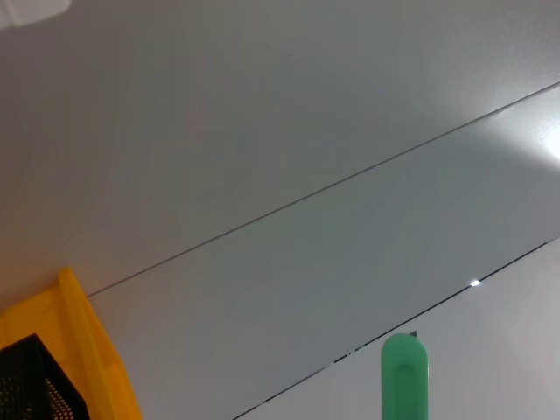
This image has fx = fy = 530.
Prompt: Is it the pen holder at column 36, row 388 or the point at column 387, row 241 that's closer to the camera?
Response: That would be the pen holder at column 36, row 388.

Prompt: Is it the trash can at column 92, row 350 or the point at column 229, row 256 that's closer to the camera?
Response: That would be the trash can at column 92, row 350.

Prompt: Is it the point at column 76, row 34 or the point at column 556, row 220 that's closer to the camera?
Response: That would be the point at column 76, row 34.

